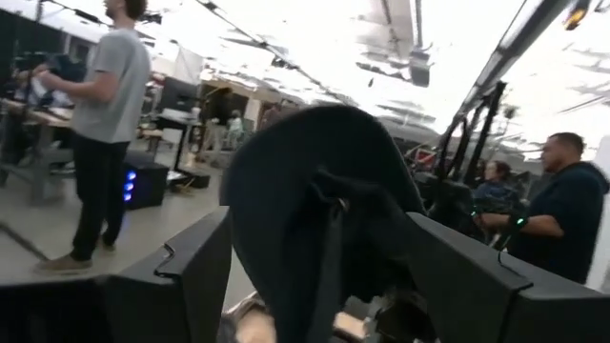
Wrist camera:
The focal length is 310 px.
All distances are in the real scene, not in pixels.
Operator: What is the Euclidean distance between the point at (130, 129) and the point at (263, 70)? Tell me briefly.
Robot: About 12.0 ft.
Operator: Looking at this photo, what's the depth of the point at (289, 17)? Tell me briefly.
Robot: Approximately 15.0 ft.
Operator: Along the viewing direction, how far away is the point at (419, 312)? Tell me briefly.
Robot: Maybe 0.9 ft.
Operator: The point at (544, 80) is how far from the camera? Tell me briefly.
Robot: 12.5 ft, roughly.
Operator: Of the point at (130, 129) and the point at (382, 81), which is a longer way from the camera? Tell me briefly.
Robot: Looks like the point at (382, 81).
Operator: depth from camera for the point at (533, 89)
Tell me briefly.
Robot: It's 13.3 ft away.
